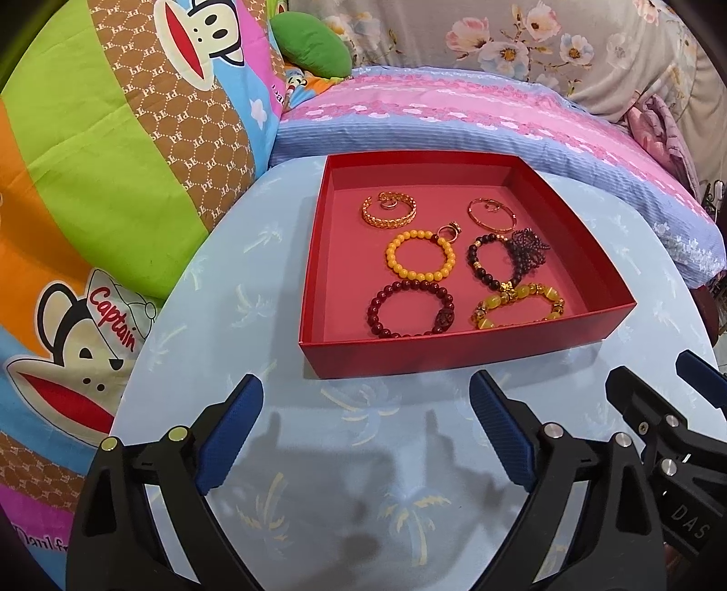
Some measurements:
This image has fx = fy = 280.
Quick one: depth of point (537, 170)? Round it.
Looks like 39 centimetres.
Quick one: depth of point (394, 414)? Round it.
Looks like 16 centimetres.
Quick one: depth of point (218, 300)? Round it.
Looks like 23 centimetres.
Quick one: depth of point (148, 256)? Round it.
Looks like 23 centimetres.
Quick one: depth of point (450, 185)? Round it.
Looks like 32 centimetres.
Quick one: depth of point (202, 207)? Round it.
Looks like 29 centimetres.
